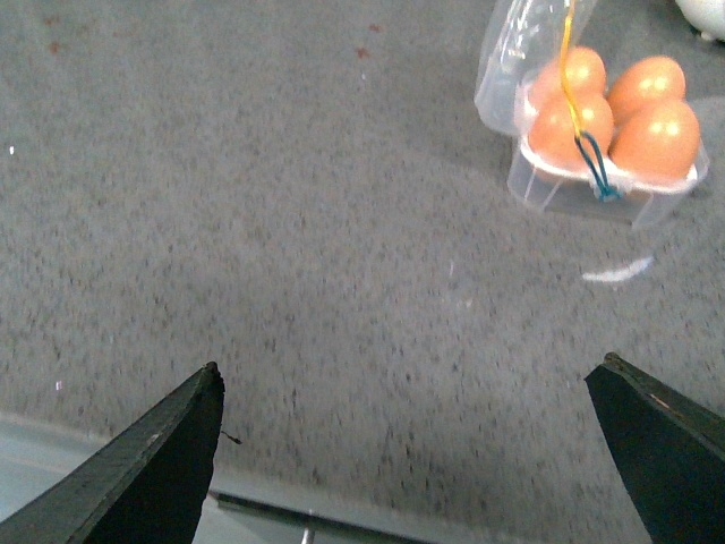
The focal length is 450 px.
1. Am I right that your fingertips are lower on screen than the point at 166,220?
Yes.
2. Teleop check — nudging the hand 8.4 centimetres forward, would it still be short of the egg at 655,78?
Yes.
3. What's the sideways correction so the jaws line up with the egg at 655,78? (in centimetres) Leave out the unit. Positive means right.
15.6
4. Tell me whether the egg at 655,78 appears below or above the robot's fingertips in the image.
Above.
